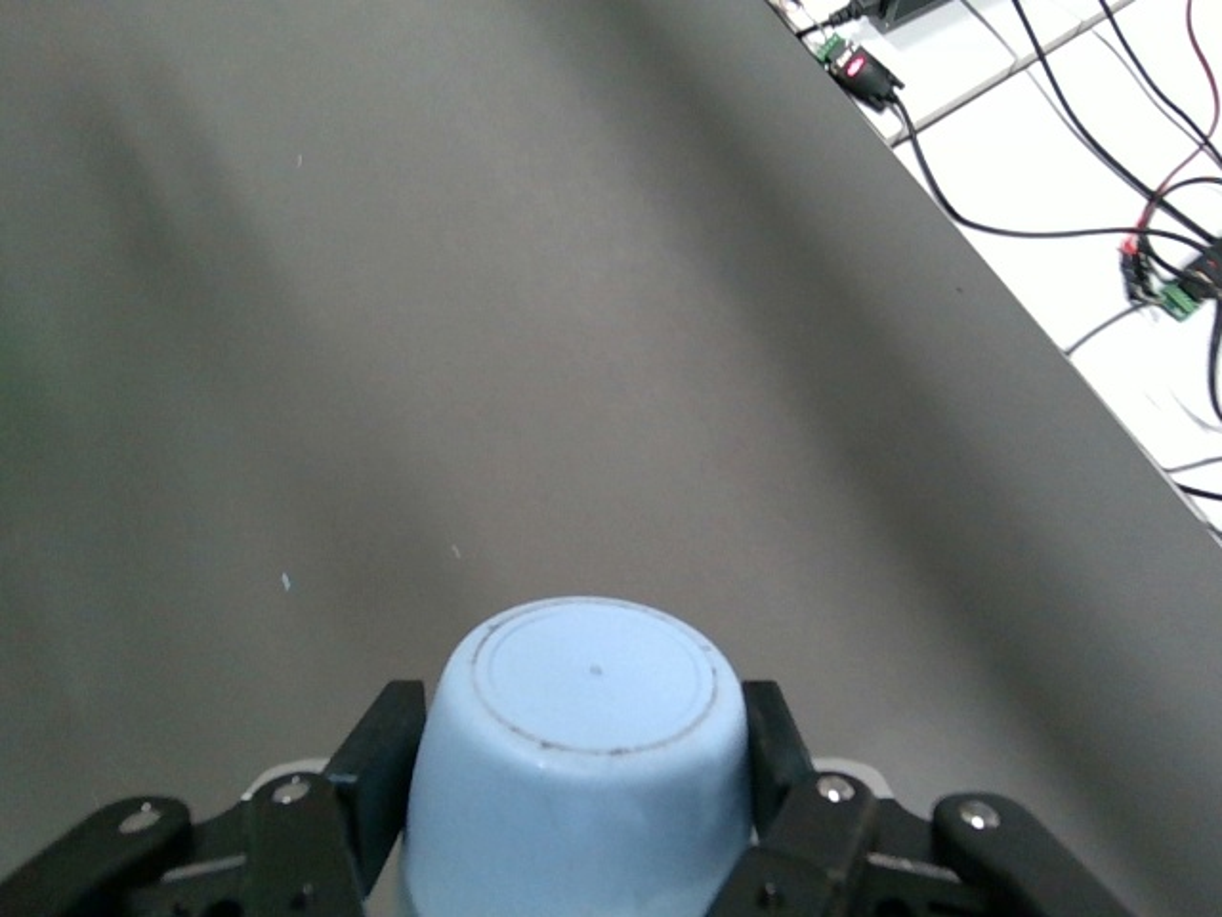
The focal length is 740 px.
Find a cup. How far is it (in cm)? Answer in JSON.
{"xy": [583, 778], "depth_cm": 11.0}
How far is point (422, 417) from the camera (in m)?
0.635
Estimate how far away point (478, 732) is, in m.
0.116
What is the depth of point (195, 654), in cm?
61.0
